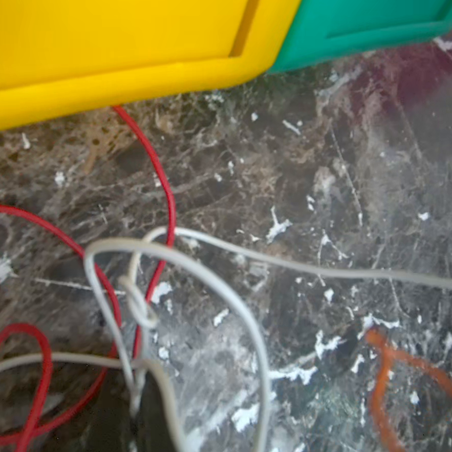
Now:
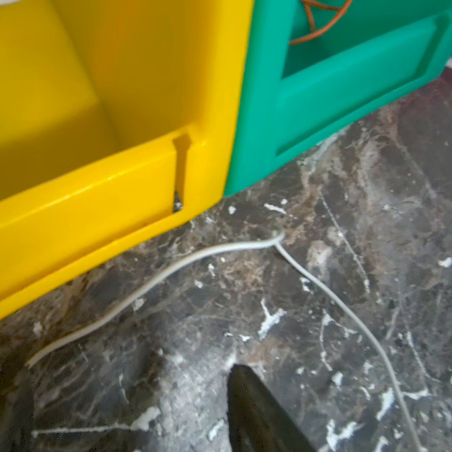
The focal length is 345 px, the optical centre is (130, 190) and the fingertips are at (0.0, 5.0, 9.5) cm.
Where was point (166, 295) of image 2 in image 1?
[187, 179]
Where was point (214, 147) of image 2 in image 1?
out of view
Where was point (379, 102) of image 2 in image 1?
[406, 31]
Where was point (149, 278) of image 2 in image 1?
[173, 159]
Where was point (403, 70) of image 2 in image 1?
[429, 8]
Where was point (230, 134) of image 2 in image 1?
out of view
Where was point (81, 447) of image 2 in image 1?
[92, 306]
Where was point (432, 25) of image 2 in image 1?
out of view
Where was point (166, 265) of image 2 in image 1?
[190, 151]
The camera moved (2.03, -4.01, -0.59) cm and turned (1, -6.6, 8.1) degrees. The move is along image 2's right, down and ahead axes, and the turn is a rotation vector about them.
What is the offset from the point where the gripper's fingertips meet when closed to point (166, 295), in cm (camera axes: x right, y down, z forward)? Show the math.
Match in image 1: (187, 179)
Lens distortion: small
Without the rotation = (187, 179) rotated by (-1, 6.6, -8.1) degrees = (227, 174)
Shift in y = 174 - 295 = -121 px
Pixels from centre = 174 - 190 = -16 px
Depth = (focal length * move down - pixels from centre * move ahead) / shift = (345 * (-4.01) - (-16) * (-0.59)) / (-121) = (-1383.45 - 9.44) / (-121) = -1392.89 / (-121) = 11.5 cm
Right of the camera ≈ 1.2 cm
Down from the camera ≈ 3.3 cm
Offset = (right, down, depth) - fingertips = (1.2, 3.3, 11.5) - (0.0, 5.0, 9.5) = (1.2, -1.7, 2.0) cm
Between the fingers? no
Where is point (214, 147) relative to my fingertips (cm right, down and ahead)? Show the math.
Match in image 1: out of view, so can't triangulate
Estimated depth ≈ 8.5 cm
Right of the camera = (x - centre x) * depth / focal length = (214 - 130) * 8.5 / 345 = 2.1 cm
Down from the camera = (y - centre y) * depth / focal length = (147 - 190) * 8.5 / 345 = -1.1 cm
Offset = (right, down, depth) - fingertips = (2.1, -1.1, 8.5) - (0.0, 5.0, 9.5) = (2.1, -6.1, -1.0) cm
Between the fingers? no
